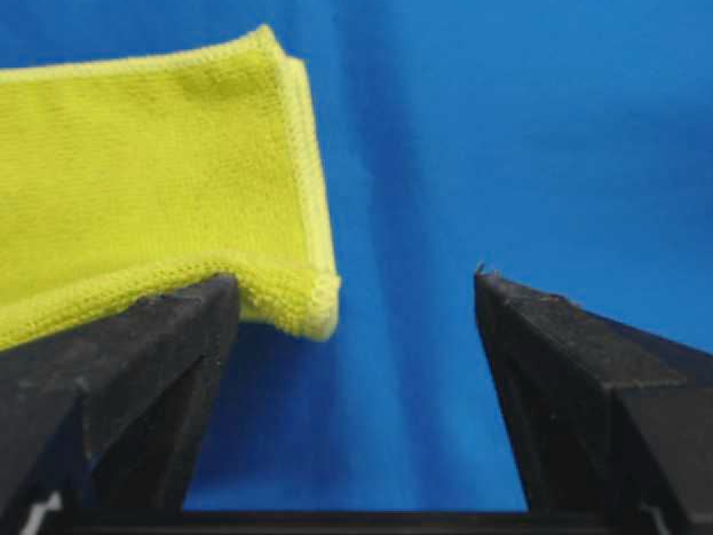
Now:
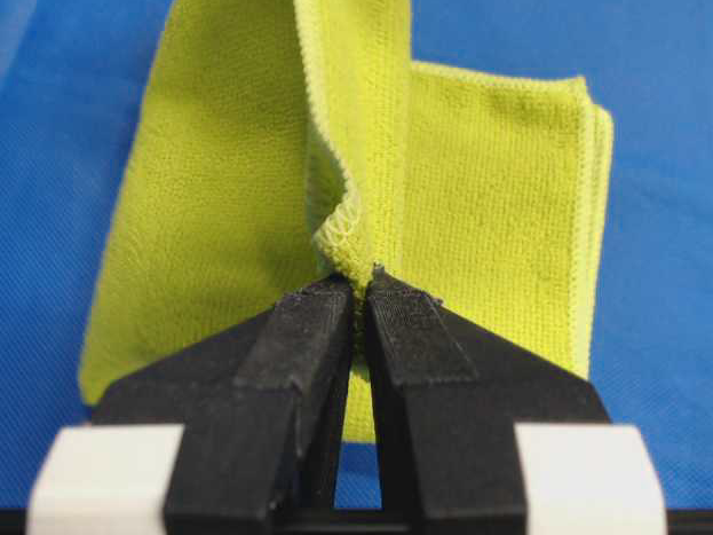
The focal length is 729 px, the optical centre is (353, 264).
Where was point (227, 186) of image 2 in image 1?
out of view
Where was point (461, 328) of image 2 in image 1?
on the gripper
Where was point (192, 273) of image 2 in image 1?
out of view
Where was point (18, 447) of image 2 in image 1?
out of view
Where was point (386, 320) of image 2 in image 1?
on the gripper
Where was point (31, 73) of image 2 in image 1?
out of view
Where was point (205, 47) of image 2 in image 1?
out of view
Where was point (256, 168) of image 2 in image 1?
out of view
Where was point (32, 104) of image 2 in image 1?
out of view
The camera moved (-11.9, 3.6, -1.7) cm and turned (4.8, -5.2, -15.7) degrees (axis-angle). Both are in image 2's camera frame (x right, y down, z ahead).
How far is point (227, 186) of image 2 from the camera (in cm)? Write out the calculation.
Match in image 1: out of view, so can't triangulate
Depth ≈ 18.9 cm
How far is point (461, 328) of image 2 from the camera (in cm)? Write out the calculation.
Match in image 1: it moves with the camera, so can't triangulate
Depth ≈ 10.3 cm
